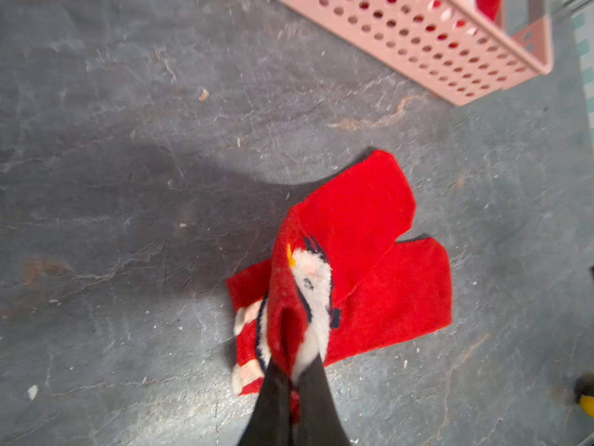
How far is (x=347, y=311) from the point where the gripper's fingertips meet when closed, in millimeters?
124

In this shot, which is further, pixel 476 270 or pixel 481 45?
pixel 476 270

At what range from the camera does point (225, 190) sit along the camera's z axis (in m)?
0.18

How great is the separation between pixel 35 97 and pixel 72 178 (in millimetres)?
47

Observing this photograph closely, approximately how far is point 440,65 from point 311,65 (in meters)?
0.13

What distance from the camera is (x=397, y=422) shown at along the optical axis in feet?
0.74

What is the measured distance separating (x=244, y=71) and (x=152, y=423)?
233 millimetres

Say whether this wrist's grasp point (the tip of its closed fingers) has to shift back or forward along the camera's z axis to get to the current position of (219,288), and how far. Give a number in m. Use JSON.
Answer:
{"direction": "forward", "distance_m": 0.076}

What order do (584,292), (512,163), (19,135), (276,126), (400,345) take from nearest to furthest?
(19,135)
(276,126)
(400,345)
(512,163)
(584,292)

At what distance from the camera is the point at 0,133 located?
0.13m

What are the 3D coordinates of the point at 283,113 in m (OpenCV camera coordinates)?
(-0.011, -0.085, 0.206)

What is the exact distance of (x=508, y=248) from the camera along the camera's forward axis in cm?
32.8

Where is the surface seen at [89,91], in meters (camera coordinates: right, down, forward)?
(-0.128, -0.076, 0.150)

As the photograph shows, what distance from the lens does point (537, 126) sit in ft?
1.31

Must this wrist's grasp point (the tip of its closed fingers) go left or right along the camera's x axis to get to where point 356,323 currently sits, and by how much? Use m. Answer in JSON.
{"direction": "right", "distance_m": 0.052}

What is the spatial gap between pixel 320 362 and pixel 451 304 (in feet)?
0.82

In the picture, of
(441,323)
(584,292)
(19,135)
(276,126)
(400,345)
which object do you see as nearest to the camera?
(19,135)

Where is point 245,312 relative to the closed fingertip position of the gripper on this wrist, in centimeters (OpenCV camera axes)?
(-3.4, 1.0, 7.8)

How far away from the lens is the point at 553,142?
0.42 metres

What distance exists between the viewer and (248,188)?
0.19 meters

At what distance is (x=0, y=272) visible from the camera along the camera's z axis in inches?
4.99

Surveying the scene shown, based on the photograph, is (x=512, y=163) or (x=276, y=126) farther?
(x=512, y=163)

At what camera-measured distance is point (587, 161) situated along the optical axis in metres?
0.47

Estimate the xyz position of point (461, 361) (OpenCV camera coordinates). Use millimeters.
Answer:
(172, 136, 268)

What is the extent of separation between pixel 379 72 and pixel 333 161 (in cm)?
11.2

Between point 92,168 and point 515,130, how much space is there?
504 millimetres

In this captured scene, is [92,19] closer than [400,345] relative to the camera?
Yes
